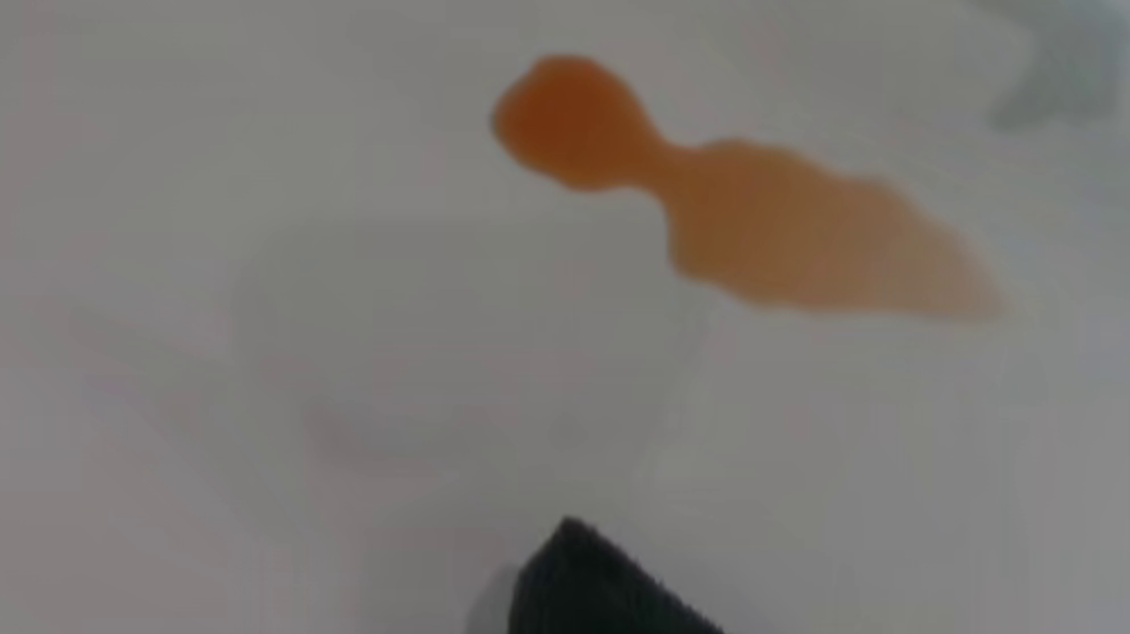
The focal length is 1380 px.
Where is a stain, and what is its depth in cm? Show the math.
Position in the image: (783, 232)
Endpoints: (496, 108), (992, 317)
Span in the image = √((992 − 496)² + (317 − 108)²) = 538 px
Actual span ≈ 12.9 cm
Depth = focal length × actual span / span in the image = 1380 × 12.9 / 538 = 33.1 cm
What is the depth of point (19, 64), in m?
0.327
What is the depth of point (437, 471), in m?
0.274
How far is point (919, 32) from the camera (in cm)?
39.6
